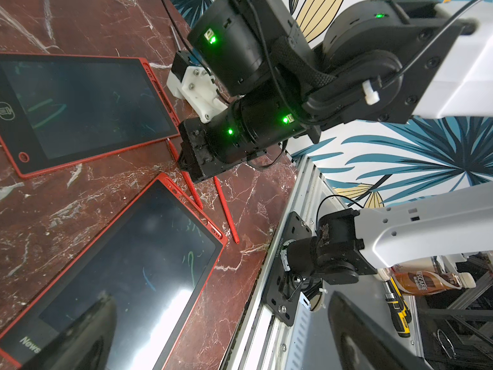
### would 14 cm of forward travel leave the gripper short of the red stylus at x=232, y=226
Yes

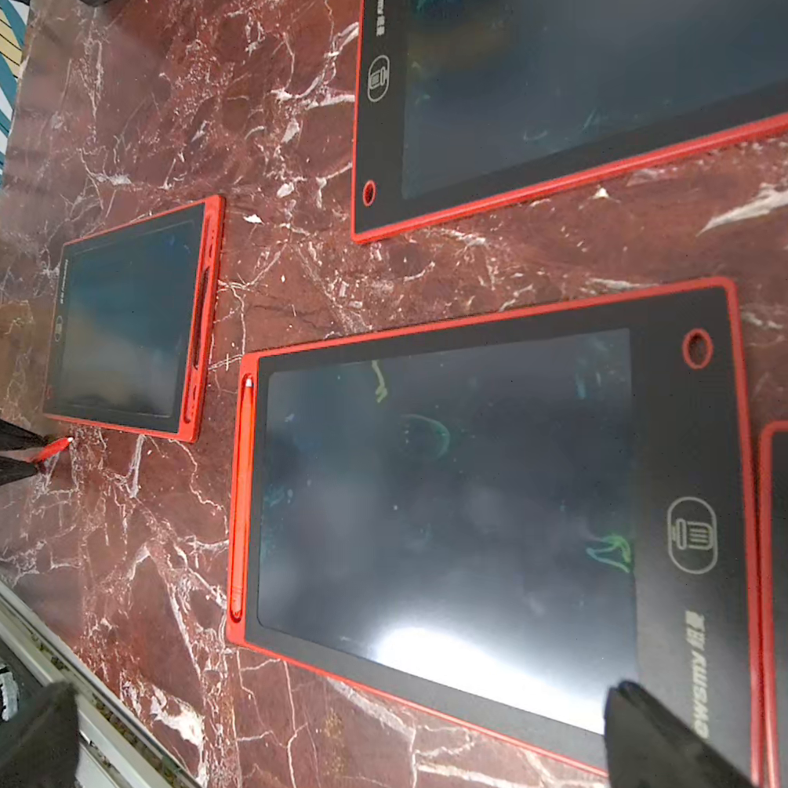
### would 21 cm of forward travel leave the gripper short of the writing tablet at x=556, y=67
No

